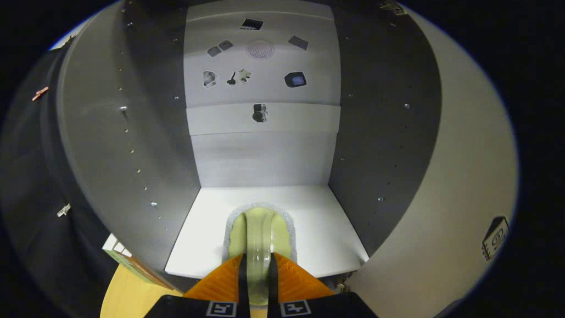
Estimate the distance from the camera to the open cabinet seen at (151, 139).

The open cabinet seen at (151, 139) sits 22.3 cm from the camera.

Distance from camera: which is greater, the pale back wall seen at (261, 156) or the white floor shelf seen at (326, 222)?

Between the pale back wall seen at (261, 156) and the white floor shelf seen at (326, 222), the object deeper in the scene is the pale back wall.

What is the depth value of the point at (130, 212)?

The image puts the point at (130, 212) at a depth of 15.8 cm.

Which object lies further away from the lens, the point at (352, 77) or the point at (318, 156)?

Between the point at (352, 77) and the point at (318, 156), the greater distance from the camera belongs to the point at (318, 156).

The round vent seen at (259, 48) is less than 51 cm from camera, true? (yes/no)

Yes

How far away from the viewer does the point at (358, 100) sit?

The distance from the camera to the point at (358, 100) is 30.4 cm.

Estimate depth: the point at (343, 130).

The distance between the lens and the point at (343, 130) is 38.1 cm.

